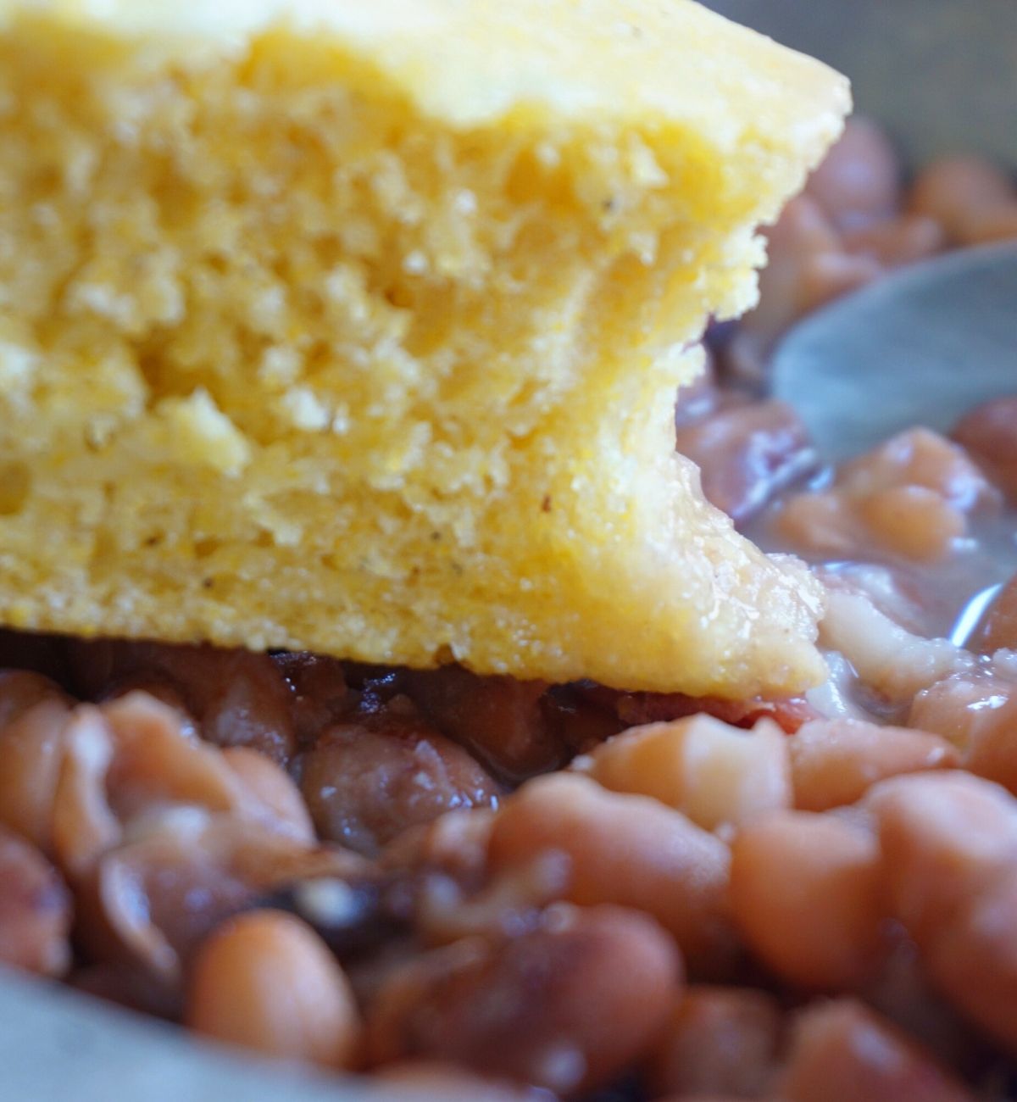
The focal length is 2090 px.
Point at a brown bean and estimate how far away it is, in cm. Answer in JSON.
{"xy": [536, 1001], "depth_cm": 9.9}
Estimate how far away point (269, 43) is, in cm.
11.3
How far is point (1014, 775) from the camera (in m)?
0.127
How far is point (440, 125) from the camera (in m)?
0.117
